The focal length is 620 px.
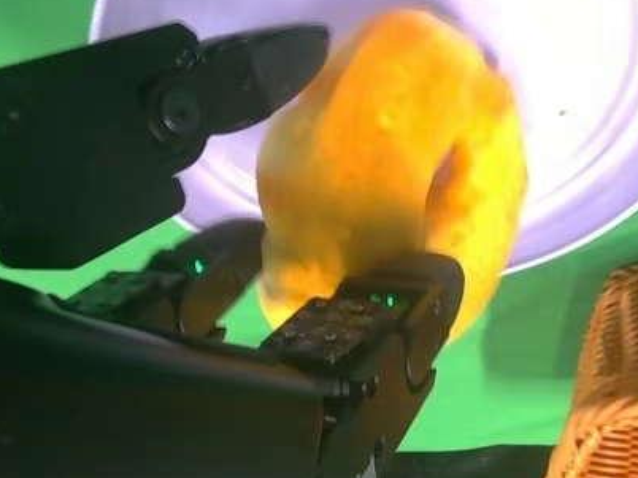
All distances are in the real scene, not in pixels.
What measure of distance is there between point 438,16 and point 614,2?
0.052m

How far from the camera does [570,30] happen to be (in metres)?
0.192

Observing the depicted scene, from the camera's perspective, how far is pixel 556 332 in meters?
0.351

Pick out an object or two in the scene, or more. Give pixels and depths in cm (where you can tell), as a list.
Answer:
- ring-shaped bread (395, 172)
- plate (610, 53): 19.6 cm

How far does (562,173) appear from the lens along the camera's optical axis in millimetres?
240

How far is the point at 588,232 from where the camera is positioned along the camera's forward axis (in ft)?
0.796

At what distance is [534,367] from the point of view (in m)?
0.387

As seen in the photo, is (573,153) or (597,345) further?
(597,345)

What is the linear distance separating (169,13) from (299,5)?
4.2cm

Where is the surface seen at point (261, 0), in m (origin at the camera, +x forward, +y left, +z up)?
(0.193, 0.018, 0.074)

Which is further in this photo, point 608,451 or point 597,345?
point 608,451

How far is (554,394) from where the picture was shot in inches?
16.39

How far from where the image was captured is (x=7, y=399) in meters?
0.067

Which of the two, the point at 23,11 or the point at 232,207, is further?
the point at 232,207

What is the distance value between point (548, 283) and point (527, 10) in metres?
0.163

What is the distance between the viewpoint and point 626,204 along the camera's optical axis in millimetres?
228

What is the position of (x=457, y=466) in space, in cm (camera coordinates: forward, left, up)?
(77.2, -17.6, -28.7)
